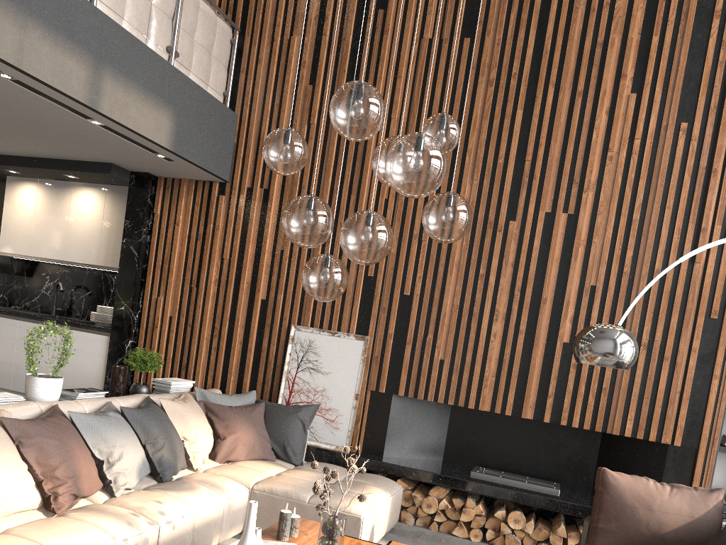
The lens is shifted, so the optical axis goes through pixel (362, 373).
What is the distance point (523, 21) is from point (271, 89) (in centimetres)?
217

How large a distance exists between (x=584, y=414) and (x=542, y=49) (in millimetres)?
2840

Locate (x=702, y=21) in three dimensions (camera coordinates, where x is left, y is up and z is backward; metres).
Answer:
(-2.45, 2.54, -4.47)

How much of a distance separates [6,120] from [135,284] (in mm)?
1682

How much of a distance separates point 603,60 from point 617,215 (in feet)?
3.85

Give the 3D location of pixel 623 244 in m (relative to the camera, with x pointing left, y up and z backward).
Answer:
(-1.96, 0.97, -4.66)

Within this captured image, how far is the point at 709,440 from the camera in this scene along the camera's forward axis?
4.51 meters

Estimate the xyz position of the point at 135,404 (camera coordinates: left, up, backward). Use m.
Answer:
(1.54, -0.21, -4.20)

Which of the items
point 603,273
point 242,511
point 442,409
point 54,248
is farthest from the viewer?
point 54,248

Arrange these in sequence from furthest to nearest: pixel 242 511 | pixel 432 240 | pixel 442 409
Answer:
pixel 442 409
pixel 432 240
pixel 242 511

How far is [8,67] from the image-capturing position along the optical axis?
3.48 metres

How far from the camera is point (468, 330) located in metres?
5.02

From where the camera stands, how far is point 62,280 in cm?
686

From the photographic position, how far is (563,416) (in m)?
4.80

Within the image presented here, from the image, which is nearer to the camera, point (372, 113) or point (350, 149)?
point (372, 113)

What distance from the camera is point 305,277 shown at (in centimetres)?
307

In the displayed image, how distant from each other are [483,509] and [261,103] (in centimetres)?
401

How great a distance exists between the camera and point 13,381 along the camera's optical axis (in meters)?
6.33

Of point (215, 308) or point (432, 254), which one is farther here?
point (215, 308)

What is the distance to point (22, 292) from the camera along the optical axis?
703 centimetres

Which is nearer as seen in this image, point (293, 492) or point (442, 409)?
point (293, 492)

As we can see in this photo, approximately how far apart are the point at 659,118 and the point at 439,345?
2.32m

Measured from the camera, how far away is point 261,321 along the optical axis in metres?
5.59
